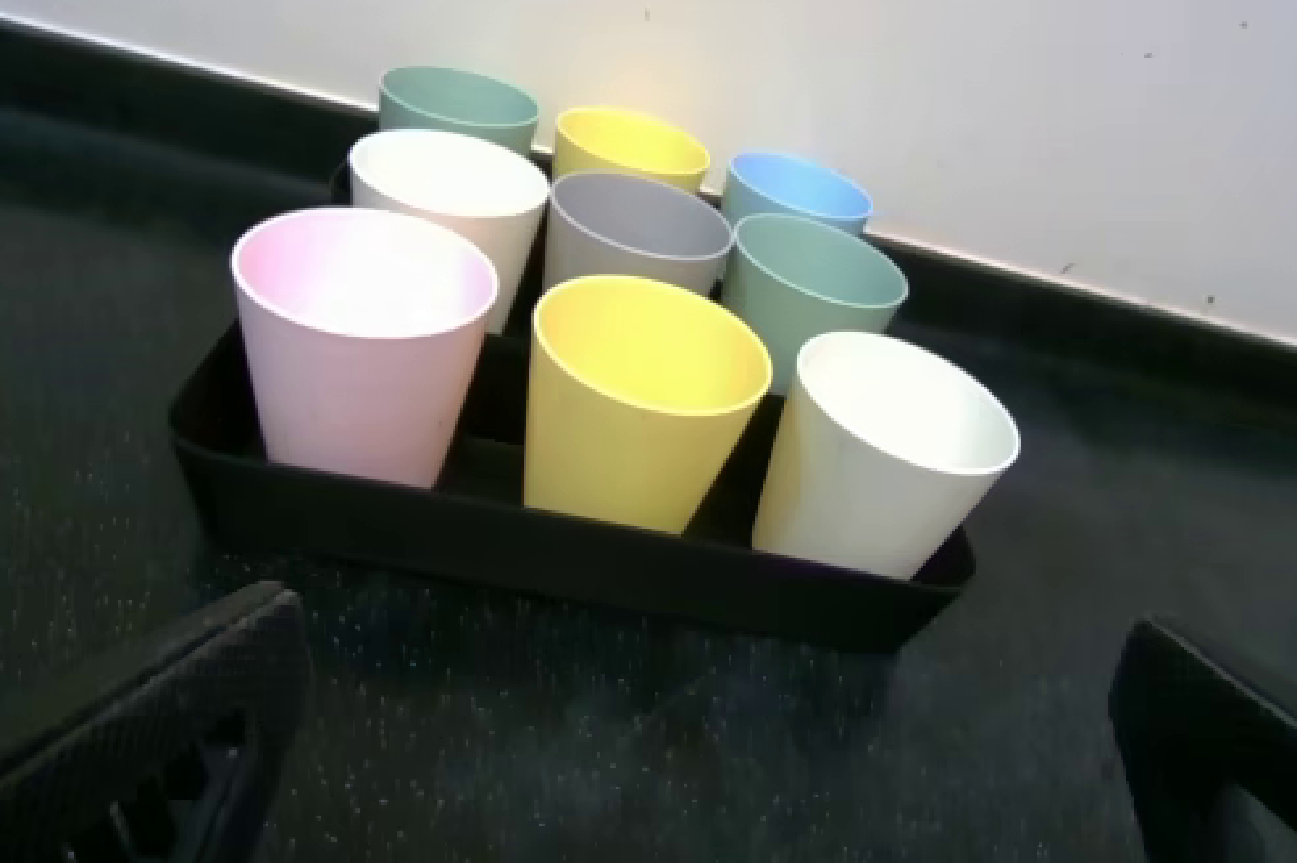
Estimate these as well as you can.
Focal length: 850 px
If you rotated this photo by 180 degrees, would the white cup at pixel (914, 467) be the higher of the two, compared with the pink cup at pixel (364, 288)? yes
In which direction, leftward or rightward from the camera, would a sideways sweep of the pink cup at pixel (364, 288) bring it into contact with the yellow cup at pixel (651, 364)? rightward
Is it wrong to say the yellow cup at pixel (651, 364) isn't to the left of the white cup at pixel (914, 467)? yes
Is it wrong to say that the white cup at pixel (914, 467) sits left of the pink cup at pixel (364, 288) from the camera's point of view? yes
